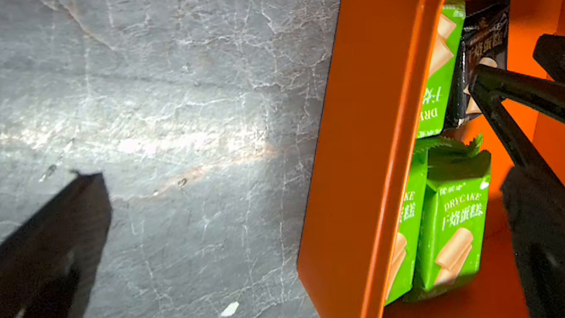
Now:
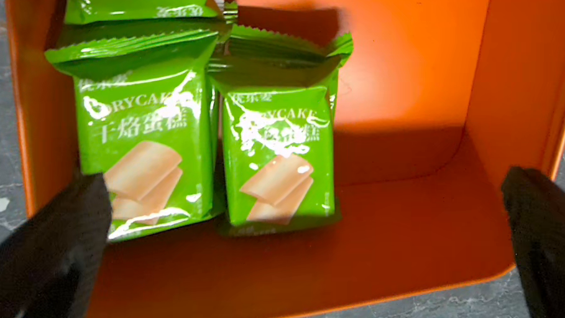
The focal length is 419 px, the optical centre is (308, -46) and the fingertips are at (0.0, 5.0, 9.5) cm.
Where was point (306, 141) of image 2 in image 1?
[472, 217]
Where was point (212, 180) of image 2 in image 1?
[415, 259]
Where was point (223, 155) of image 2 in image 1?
[427, 237]
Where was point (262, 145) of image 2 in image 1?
[451, 225]
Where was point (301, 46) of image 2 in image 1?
[458, 146]
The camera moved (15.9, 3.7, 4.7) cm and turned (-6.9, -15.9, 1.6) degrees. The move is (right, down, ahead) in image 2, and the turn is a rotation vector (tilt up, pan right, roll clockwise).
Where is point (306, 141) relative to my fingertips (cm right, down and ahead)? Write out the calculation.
Match in image 1: (472, 217)
Lens distortion: small
Without the rotation = (472, 217) rotated by (6.9, 15.9, -1.6) degrees = (616, 180)
Parallax in x = 616 - 306 = 310 px
Pixels from centre = 616 - 308 = 308 px
Depth = (focal length * move right - pixels from centre * move ahead) / parallax = (419 * 15.9 - 308 * 4.7) / 310 = (6662.1 - 1447.6) / 310 = 5214.5 / 310 = 16.8 cm
Right of the camera ~ -0.1 cm
Down from the camera ~ 7.0 cm
From the fingertips = (right, down, depth) - fingertips = (-0.1, 7.0, 16.8) - (0.0, 5.0, 9.5) = (-0.1, 2.0, 7.3) cm
If I closed now, would that point be between the fingertips? no
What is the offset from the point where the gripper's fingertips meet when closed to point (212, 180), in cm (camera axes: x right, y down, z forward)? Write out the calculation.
Match in image 1: (415, 259)
Lens distortion: small
Without the rotation = (415, 259) rotated by (6.9, 15.9, -1.6) degrees = (546, 213)
Parallax in x = 546 - 212 = 334 px
Pixels from centre = 546 - 308 = 238 px
Depth = (focal length * move right - pixels from centre * move ahead) / parallax = (419 * 15.9 - 238 * 4.7) / 334 = (6662.1 - 1118.6) / 334 = 5543.5 / 334 = 16.6 cm
Right of the camera ~ -3.8 cm
Down from the camera ~ 8.4 cm
From the fingertips = (right, down, depth) - fingertips = (-3.8, 8.4, 16.6) - (0.0, 5.0, 9.5) = (-3.8, 3.4, 7.1) cm
If I closed now, would that point be between the fingertips? no
